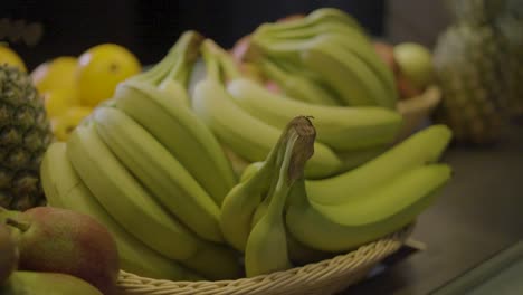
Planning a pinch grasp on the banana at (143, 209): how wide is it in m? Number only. 0.04
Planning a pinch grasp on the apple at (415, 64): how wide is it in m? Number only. 0.07
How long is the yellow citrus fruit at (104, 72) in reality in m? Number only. 0.08
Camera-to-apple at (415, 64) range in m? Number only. 1.48
